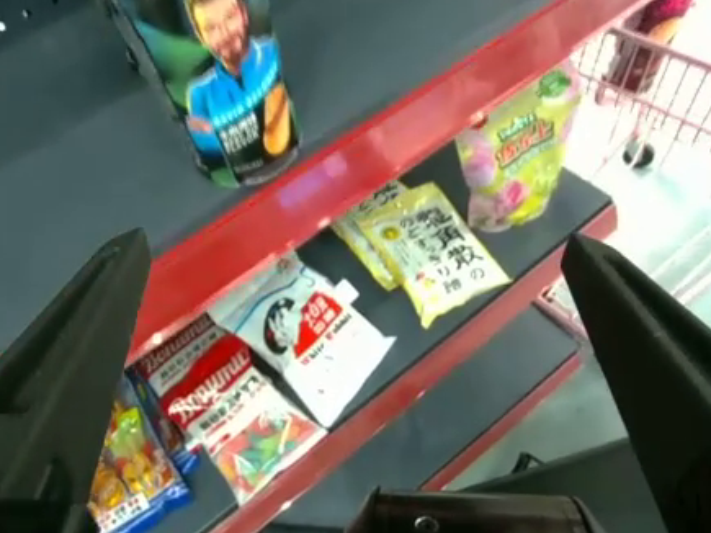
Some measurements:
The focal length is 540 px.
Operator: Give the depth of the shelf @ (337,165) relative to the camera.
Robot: about 30.4cm
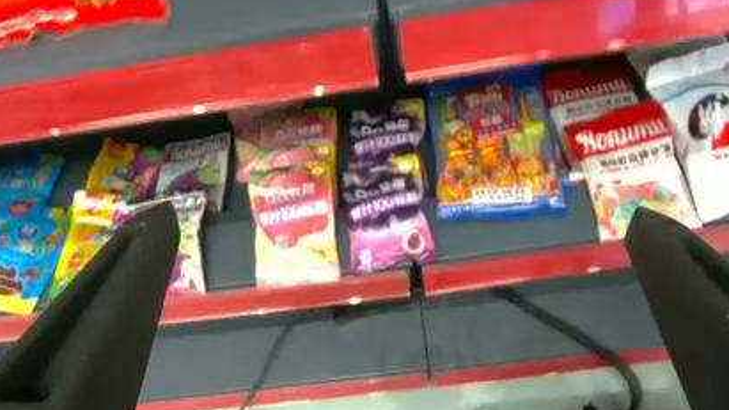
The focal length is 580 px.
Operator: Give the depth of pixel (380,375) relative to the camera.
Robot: about 107.0cm
